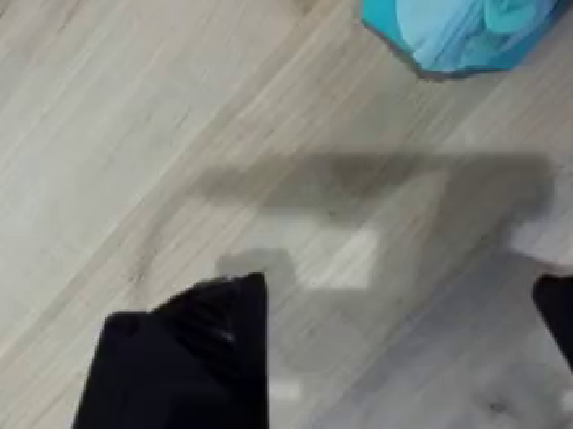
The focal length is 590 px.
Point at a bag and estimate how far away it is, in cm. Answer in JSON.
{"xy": [476, 5], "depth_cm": 21.1}
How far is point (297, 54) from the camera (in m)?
0.289
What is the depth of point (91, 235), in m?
0.310
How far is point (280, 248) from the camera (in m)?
0.296
